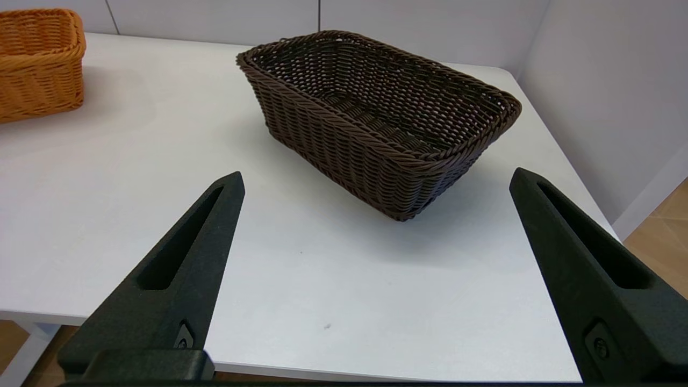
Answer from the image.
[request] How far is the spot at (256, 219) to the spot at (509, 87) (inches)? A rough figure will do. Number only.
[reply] 20
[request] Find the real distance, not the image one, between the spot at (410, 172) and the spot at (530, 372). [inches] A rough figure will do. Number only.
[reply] 7
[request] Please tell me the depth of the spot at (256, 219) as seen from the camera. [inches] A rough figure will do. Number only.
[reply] 14
